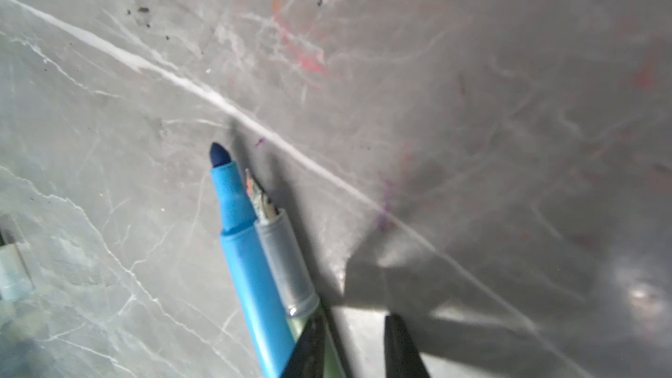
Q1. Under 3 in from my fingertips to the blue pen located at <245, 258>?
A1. Yes.

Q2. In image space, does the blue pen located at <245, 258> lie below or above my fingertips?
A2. Above.

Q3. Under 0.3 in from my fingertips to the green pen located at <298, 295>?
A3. No.

